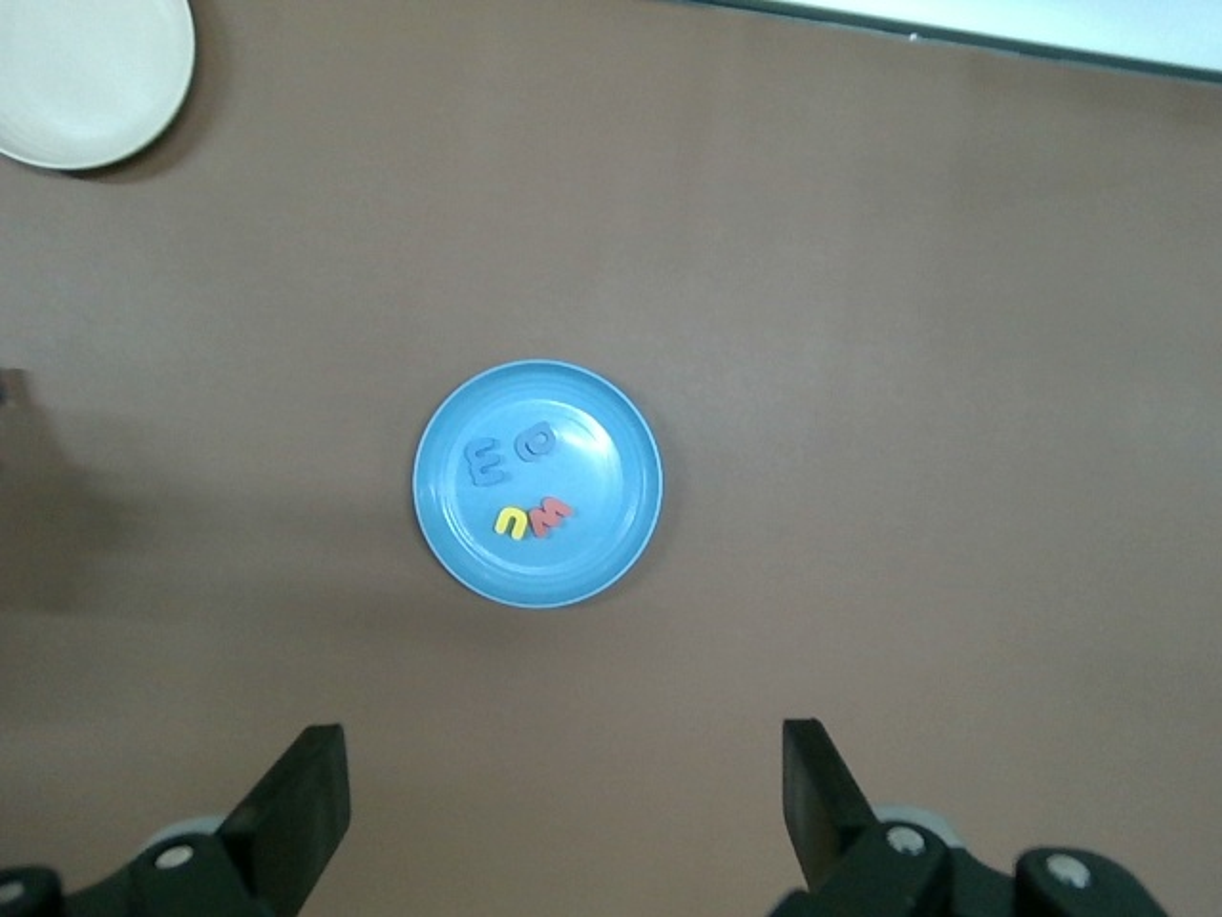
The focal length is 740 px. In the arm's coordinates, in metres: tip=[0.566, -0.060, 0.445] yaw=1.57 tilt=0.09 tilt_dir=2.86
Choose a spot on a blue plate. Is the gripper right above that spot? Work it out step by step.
Blue plate: pixel (537, 478)
Spot straight below the gripper: (584, 518)
Gap right in the image ≈ -0.038 m
Gap up in the image ≈ 0.033 m
Image right, in the arm's axes = (cos(yaw), sin(yaw)) = (cos(1.57), sin(1.57)) = (0.001, 1.000)
Image up, in the arm's axes = (-sin(yaw), cos(yaw)) = (-1.000, 0.001)
Move = gap right × image right + gap up × image up = -0.038 × (0.001, 1.000) + 0.033 × (-1.000, 0.001) = (-0.033, -0.038) m
Goal = tip + move = (0.566, -0.060) + (-0.033, -0.038) = (0.533, -0.098) m
Distance to move = √((-0.033)² + (-0.038)²) = 0.050 m
Lined up (within 0.02 m)? 0.050 ≥ 0.02, so no
